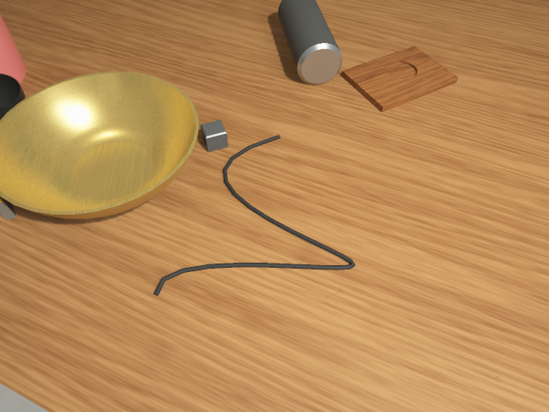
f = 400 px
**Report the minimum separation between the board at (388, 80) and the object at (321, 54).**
around 1.1 centimeters

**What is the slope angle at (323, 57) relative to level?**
around 90°

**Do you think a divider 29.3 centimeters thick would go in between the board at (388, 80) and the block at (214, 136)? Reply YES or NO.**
NO

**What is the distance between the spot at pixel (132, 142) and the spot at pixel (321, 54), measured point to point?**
around 22.5 centimeters

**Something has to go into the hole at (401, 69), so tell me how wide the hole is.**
around 3.9 centimeters

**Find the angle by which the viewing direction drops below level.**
around 53°

